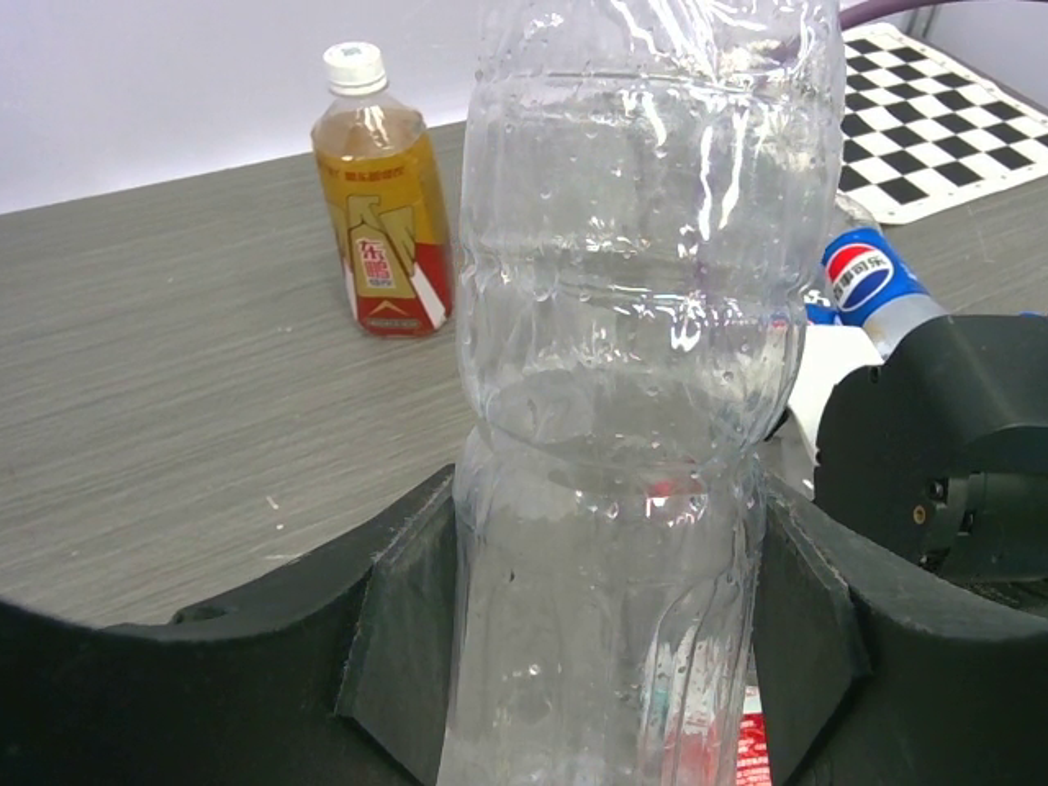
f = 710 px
1. For someone being photographed and looking back at this camera, is the cap at (357, 77) on their right or left?
1. right
2. left
1
2. If the image were rotated a full 360 degrees, which side would the checkerboard at (945, 143) be on, left or right?
1. left
2. right
2
3. Were the photo reflected across its vertical midline, where would the checkerboard at (945, 143) end up, left or right?
1. right
2. left
2
